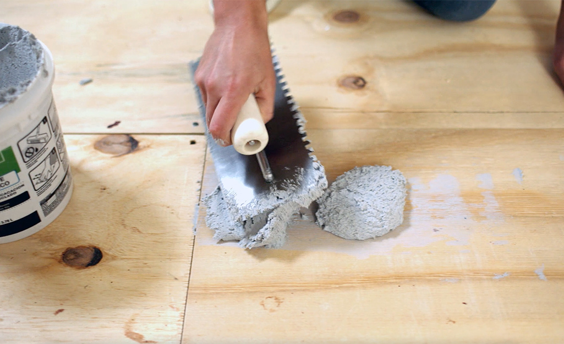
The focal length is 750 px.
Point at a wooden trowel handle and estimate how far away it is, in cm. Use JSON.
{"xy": [249, 129], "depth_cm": 85.2}
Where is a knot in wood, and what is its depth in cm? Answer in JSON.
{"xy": [116, 144], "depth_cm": 108.2}
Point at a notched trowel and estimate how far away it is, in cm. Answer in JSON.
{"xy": [248, 184], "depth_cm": 93.1}
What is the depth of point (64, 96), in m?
1.15
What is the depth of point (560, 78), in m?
1.17
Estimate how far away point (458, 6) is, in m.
1.24
